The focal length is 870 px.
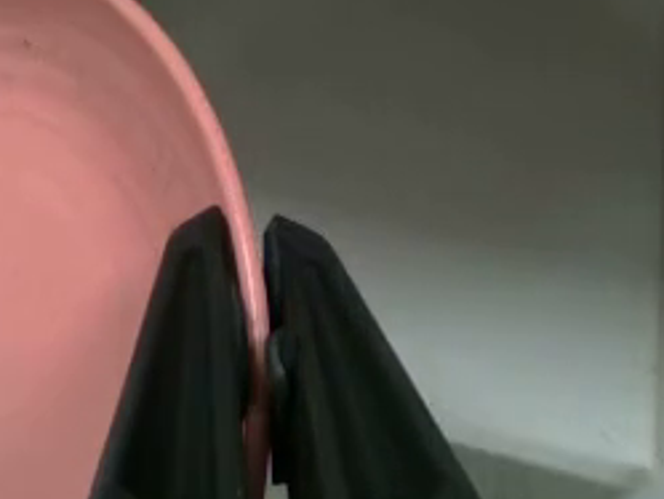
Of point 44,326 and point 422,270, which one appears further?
point 422,270

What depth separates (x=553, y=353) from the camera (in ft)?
0.961

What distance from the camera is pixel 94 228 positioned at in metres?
0.141

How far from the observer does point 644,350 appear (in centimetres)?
29.3

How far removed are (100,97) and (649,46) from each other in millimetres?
286

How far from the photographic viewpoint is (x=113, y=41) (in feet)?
0.441

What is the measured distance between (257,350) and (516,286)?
0.218 meters

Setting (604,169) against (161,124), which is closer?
(161,124)

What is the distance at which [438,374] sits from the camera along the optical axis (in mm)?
291

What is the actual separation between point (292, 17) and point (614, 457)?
217 millimetres

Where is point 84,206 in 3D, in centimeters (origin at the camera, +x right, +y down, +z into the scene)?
(-4.2, -0.7, 14.2)

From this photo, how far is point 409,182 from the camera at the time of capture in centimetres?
32.8

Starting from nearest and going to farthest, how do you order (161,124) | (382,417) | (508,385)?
(382,417) < (161,124) < (508,385)

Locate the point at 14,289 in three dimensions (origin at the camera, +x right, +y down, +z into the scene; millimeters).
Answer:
(-56, 7, 146)

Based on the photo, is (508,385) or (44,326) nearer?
(44,326)

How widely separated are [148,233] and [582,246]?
21.3 centimetres

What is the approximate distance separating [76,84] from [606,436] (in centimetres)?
20.6

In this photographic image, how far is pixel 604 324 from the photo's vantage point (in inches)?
11.74

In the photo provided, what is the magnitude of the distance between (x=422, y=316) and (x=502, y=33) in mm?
139

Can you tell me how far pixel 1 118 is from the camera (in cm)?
15.2

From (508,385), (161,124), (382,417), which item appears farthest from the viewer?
(508,385)

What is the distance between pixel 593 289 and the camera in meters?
0.305

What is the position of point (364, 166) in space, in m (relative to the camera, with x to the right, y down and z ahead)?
(0.010, -0.031, 0.331)
